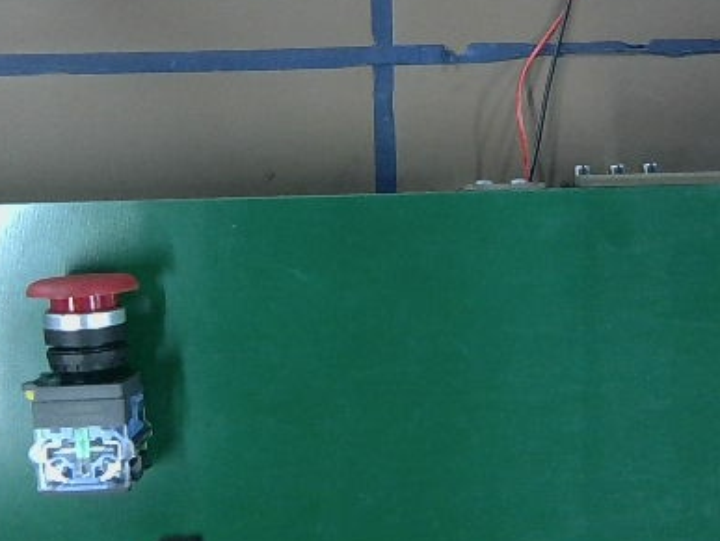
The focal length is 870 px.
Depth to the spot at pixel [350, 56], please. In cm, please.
Its depth is about 41.7cm.
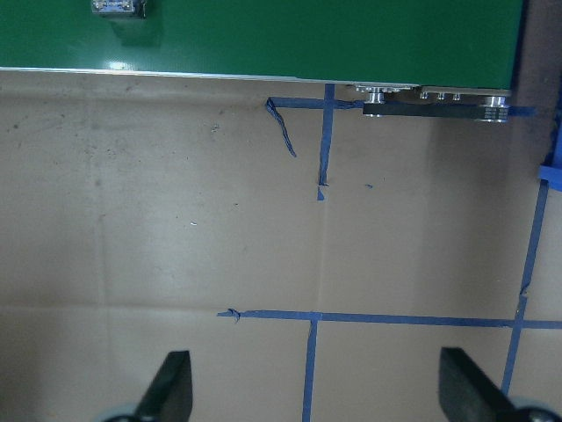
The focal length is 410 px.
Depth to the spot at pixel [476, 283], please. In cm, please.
Its depth is about 46.8cm.
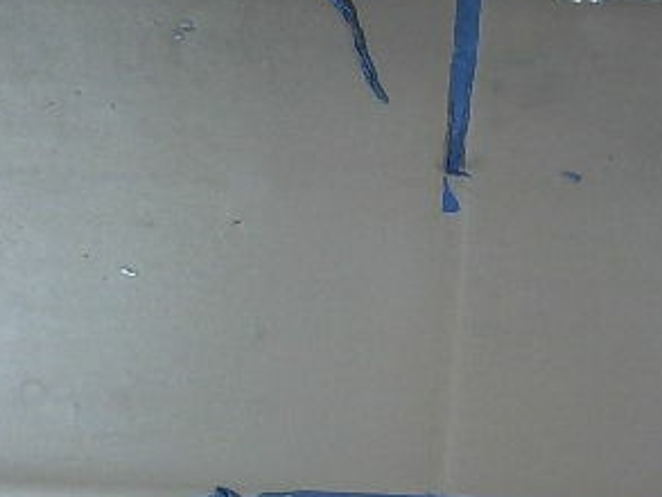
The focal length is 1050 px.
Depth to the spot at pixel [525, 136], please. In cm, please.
Its depth is about 44.5cm.
